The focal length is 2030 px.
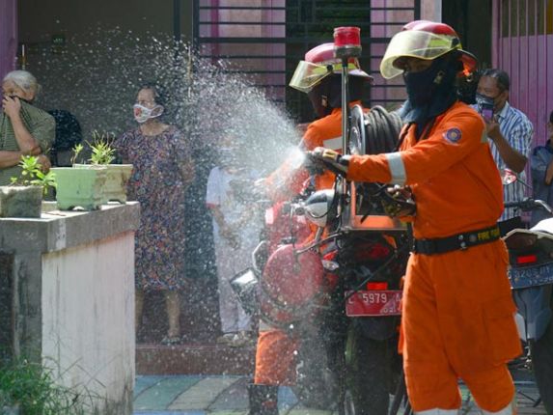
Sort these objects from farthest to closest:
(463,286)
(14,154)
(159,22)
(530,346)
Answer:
(159,22), (14,154), (530,346), (463,286)

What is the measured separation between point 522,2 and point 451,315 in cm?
880

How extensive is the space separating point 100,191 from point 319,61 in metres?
1.50

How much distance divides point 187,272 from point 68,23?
7.56m

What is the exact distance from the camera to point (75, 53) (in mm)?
21175

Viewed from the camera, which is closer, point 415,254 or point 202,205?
point 415,254

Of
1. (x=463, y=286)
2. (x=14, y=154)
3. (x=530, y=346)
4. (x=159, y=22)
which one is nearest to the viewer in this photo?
(x=463, y=286)

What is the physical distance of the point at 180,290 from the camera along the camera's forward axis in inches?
552

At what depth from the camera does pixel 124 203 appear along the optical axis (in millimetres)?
9925

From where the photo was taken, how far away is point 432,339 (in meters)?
8.15

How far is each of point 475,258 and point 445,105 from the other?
0.65 m

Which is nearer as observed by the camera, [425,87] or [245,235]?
[425,87]

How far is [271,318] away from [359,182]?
121cm

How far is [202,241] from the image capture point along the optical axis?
14110 millimetres

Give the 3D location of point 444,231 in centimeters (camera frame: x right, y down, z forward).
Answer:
(67, 9, 815)

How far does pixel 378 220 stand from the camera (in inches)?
356

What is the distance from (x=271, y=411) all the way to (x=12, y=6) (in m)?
7.34

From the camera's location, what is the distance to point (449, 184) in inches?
321

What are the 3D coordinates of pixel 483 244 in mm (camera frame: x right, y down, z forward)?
(832, 150, 8184)

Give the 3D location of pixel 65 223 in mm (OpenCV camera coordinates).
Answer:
(-863, 65, 8280)

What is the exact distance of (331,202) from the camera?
29.8 feet

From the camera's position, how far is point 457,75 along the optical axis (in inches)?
331

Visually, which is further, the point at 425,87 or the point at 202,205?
the point at 202,205
